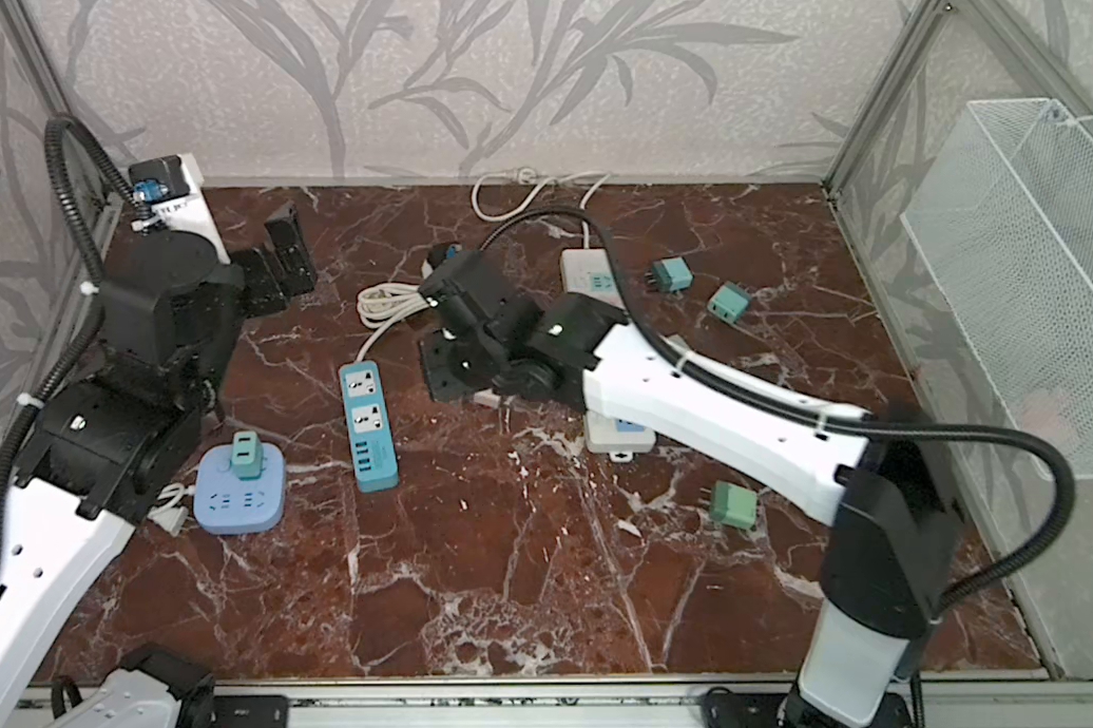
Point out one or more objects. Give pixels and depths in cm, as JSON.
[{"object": "teal power strip", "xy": [377, 471], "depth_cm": 91.1}]
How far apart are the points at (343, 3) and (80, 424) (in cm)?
73.5
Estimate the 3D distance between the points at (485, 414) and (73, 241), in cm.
63.9
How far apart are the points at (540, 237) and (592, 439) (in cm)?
35.4
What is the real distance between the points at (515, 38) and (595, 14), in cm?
11.4
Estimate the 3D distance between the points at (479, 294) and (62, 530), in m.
0.33
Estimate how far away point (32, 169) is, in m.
1.12
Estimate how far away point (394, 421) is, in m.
0.98
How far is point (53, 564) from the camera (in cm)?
42.7
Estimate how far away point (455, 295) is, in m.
0.64
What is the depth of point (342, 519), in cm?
90.2
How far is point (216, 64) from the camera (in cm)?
111.9
